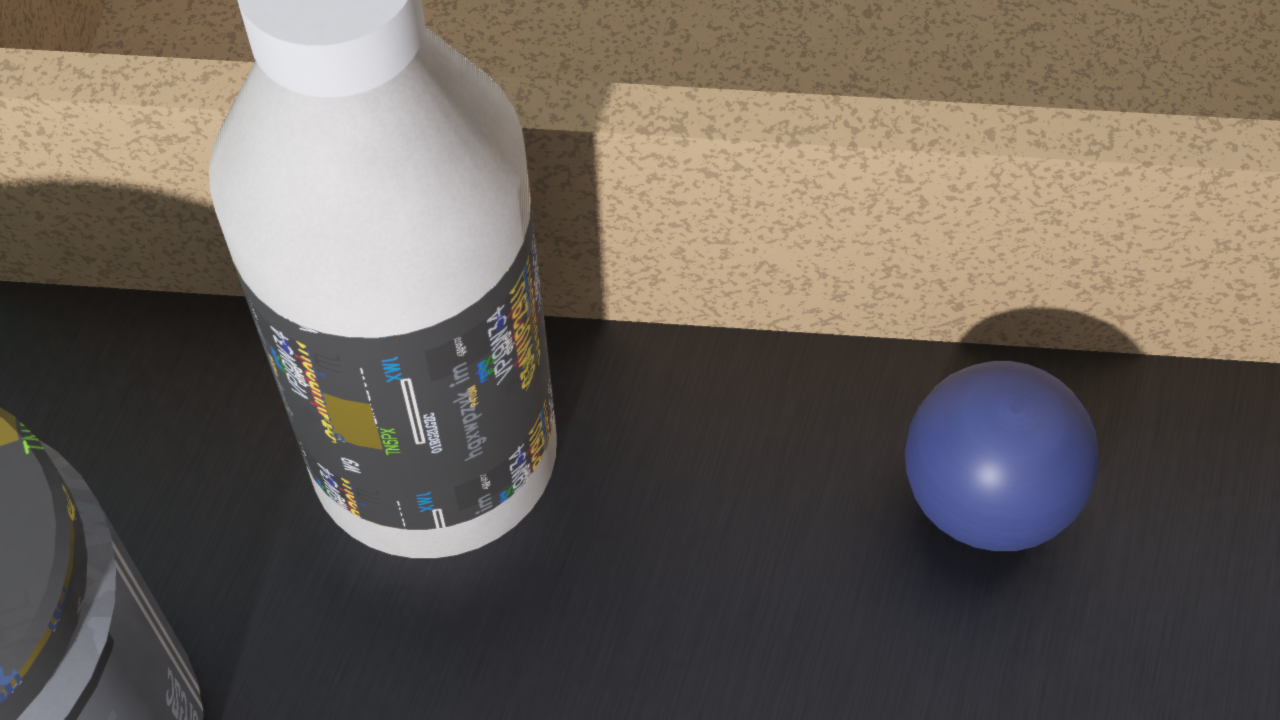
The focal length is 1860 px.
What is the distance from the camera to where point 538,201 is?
0.424m

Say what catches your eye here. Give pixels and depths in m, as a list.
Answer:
- ball (1002, 456): 0.397 m

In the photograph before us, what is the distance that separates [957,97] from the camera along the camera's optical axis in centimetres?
49.6

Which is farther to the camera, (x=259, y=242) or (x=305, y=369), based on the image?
(x=305, y=369)

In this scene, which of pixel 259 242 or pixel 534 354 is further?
pixel 534 354

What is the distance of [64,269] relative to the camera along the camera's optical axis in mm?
466

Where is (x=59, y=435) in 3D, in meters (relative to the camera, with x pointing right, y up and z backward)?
(-0.141, -0.018, -0.450)

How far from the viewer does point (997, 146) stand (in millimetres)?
397

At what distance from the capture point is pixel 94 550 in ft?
1.119

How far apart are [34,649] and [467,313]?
9.8 centimetres

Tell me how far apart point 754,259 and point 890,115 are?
2.09 inches

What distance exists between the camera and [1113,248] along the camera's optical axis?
1.380 ft

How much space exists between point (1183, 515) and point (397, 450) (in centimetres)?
18.5

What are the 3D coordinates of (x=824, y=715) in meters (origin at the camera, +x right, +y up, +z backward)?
(0.041, -0.078, -0.410)

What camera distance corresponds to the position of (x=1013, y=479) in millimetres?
398

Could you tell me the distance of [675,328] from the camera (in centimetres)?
46.3

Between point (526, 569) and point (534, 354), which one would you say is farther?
point (526, 569)

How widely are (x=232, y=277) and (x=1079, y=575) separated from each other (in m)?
0.217
